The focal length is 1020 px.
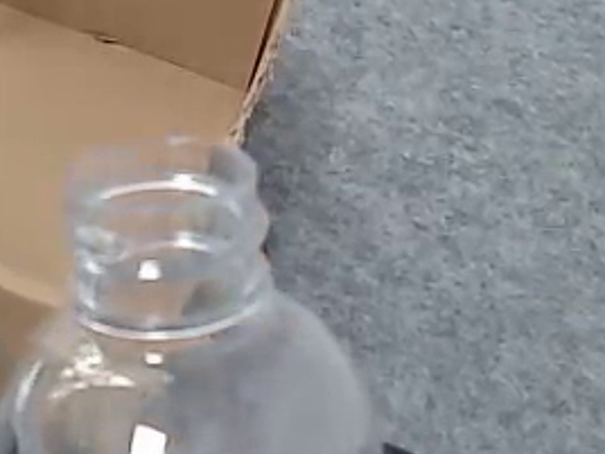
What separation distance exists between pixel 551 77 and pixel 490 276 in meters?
0.12

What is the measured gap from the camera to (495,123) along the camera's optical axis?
0.42m

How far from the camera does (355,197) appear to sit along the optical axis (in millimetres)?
373

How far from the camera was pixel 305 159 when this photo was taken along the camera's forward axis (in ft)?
1.24

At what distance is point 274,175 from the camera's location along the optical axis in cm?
37.1

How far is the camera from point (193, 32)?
374 mm

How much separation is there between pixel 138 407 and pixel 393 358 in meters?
0.23

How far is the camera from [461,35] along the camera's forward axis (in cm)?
44.7

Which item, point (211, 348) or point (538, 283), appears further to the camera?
point (538, 283)

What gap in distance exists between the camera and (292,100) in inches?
15.59

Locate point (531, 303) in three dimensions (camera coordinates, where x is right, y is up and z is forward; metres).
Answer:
(0.078, -0.027, 0.363)

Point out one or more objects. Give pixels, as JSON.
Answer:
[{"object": "uncapped bottle", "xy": [159, 265]}]

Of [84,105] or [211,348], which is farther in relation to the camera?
[84,105]

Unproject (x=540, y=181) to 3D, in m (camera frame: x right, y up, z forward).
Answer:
(0.089, 0.017, 0.402)

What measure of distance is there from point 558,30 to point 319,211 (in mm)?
166

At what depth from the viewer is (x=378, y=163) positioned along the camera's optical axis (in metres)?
0.39

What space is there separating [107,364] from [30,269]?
21.1cm
